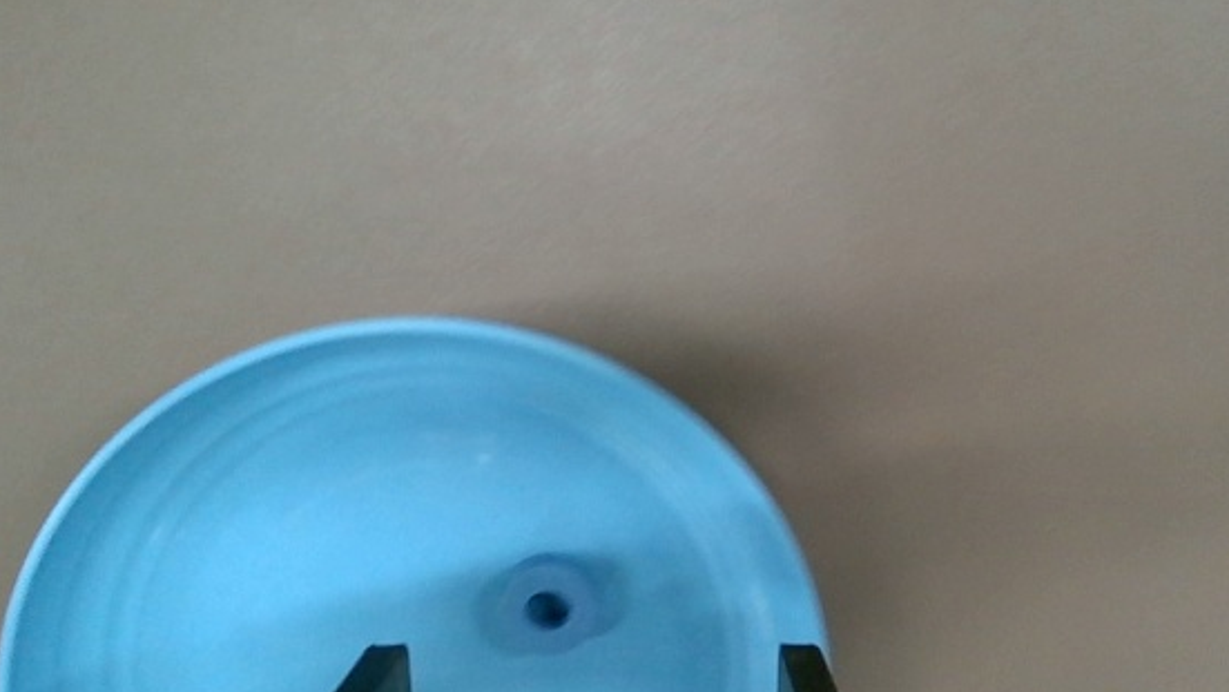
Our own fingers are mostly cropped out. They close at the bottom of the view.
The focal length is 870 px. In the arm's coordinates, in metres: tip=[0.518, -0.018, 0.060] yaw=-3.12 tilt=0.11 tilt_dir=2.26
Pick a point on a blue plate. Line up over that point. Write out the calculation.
Blue plate: pixel (195, 545)
Spot straight below the gripper: (591, 554)
Offset right in the picture ~ -0.099 m
Offset up in the picture ~ 0.008 m
Picture right, in the arm's axes = (cos(yaw), sin(yaw)) = (cos(-3.12), sin(-3.12)) = (-1.000, -0.022)
Picture up, in the arm's axes = (-sin(yaw), cos(yaw)) = (0.022, -1.000)
Move = offset right * picture right + offset up * picture up = -0.099 * (-1.000, -0.022) + 0.008 * (0.022, -1.000) = (0.099, -0.006) m
New position = tip + move = (0.518, -0.018) + (0.099, -0.006) = (0.617, -0.024) m
Distance to move = sqrt(0.099**2 + (-0.006)**2) = 0.099 m
Already lined up (within 0.02 m)? 0.099 >= 0.02, so no
